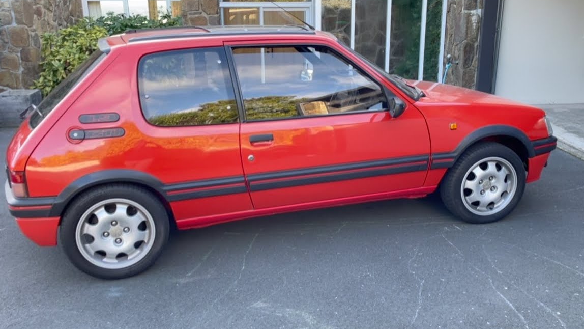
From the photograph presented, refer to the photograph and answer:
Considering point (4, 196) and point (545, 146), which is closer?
point (545, 146)

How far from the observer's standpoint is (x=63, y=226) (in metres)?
3.65

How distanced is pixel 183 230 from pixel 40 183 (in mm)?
1398

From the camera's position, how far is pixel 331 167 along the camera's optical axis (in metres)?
4.14

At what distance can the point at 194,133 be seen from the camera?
3823 mm

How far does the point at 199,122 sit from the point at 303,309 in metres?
1.50

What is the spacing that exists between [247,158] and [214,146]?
0.26 m

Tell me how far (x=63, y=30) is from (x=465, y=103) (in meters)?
7.18

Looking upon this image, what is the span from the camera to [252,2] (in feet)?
35.8

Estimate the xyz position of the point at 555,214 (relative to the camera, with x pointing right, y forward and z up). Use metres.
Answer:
(2.40, 4.83, -0.46)

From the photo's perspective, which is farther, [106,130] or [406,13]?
[406,13]

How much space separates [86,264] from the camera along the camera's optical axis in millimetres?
3767

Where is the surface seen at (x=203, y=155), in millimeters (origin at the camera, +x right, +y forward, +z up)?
(-636, 3844, 67)

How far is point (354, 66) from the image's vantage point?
4193 mm

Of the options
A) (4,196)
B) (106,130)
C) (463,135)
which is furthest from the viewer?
(4,196)

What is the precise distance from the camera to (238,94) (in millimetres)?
3960

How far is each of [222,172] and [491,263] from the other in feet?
6.92

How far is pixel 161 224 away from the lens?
12.6 ft

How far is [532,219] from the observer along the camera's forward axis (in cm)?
473

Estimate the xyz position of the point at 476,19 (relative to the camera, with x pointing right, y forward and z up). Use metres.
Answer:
(3.24, 9.33, 2.54)

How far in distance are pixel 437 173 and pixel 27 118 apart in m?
3.30

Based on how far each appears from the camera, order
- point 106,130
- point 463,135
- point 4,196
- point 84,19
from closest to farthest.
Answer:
point 106,130 → point 463,135 → point 4,196 → point 84,19

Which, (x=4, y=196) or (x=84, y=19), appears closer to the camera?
(x=4, y=196)
